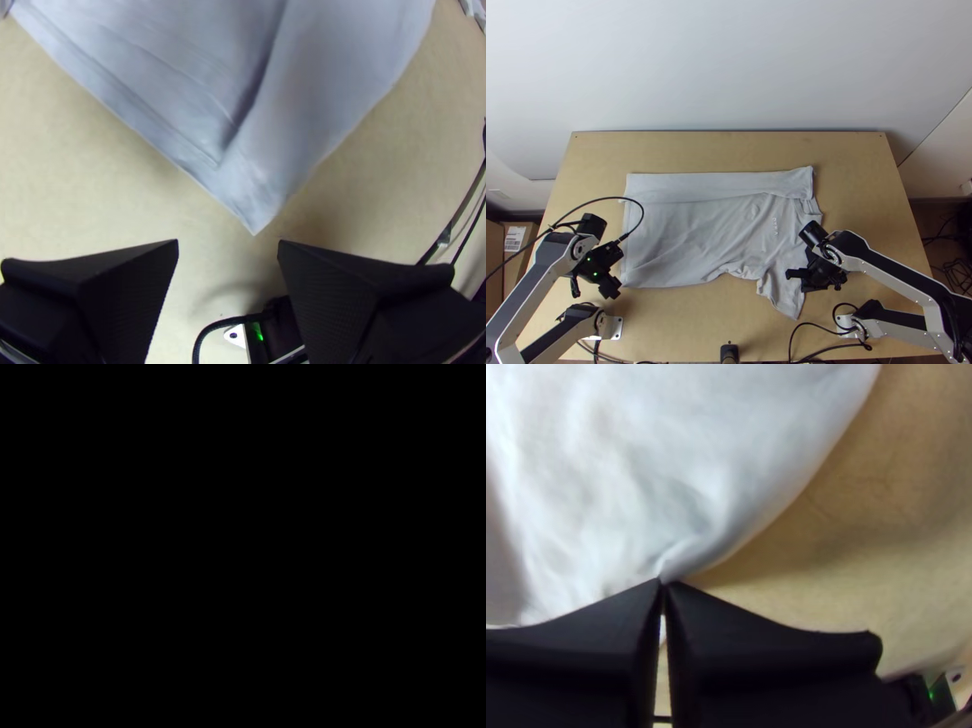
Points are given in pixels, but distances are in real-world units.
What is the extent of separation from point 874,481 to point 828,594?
4.6cm

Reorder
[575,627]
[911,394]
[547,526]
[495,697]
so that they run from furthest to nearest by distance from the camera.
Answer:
1. [547,526]
2. [911,394]
3. [575,627]
4. [495,697]

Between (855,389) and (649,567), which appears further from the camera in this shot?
(649,567)

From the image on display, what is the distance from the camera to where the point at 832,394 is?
2.81 inches

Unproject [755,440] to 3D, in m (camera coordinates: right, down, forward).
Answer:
(0.008, -0.028, 0.079)

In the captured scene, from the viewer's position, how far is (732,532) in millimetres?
94

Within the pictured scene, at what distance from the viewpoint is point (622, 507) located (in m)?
0.095

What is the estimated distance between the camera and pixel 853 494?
9.3 cm

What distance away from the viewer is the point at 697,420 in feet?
0.258

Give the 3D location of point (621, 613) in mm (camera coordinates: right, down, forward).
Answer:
(-23, 16, 65)

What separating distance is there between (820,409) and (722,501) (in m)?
0.038

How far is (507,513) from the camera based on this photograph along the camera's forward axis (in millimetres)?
99

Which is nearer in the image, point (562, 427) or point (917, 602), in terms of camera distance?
point (562, 427)

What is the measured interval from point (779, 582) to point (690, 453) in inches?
2.24

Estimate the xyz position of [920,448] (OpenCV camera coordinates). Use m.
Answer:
(0.064, -0.028, 0.083)

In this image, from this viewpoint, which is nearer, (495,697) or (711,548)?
(495,697)

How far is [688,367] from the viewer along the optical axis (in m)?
0.070

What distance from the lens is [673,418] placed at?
0.079 meters

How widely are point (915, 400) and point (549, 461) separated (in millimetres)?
119

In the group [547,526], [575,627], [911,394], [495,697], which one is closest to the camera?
[495,697]

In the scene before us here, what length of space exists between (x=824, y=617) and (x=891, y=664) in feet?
0.210

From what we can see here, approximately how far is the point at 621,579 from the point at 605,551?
12 mm

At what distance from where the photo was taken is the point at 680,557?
9.9 cm
